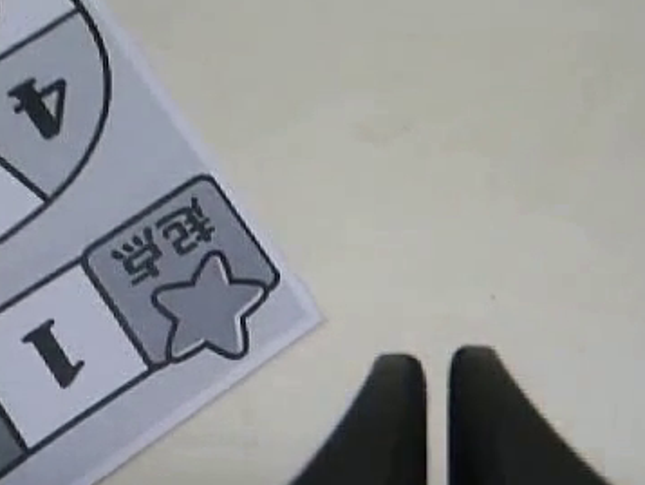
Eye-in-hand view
depth of the point at (485, 393) - 100 mm
camera-to-point at (338, 140) distance - 324 mm
the point at (29, 82)–the point at (429, 49) distance - 144 mm
estimated 3D distance, the point at (338, 140) to the point at (485, 393) - 231 mm
